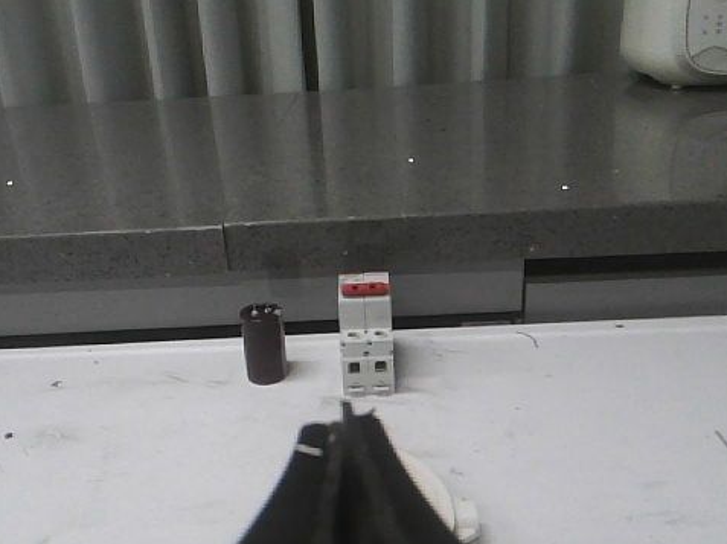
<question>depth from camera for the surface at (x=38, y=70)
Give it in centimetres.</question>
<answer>115.7 cm</answer>
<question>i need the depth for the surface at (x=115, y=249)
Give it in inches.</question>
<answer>22.1 in</answer>
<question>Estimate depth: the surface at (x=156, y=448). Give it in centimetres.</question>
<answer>46.4 cm</answer>
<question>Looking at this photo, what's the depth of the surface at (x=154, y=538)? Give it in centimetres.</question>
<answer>39.1 cm</answer>
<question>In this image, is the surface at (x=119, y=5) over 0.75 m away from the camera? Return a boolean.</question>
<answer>True</answer>
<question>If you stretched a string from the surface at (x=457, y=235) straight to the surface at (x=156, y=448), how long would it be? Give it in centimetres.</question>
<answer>26.1 cm</answer>
